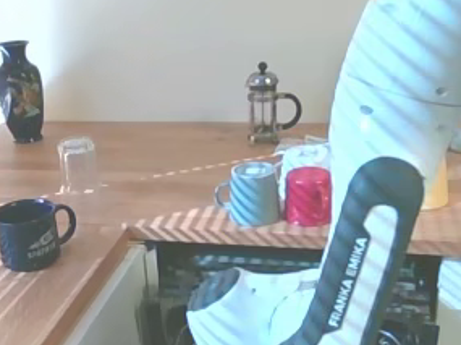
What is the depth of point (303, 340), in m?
0.568
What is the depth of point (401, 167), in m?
0.532
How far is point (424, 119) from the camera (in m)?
0.535
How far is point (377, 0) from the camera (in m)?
0.529
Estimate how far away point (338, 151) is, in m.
0.564
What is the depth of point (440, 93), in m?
0.520
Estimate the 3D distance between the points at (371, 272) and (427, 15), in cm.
21.1
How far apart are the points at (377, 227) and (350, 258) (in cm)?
3.4
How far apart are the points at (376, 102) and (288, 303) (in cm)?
22.2
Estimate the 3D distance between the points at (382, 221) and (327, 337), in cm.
11.3
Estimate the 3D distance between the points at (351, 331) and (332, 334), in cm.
1.7
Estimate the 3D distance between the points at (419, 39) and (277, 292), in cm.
28.6
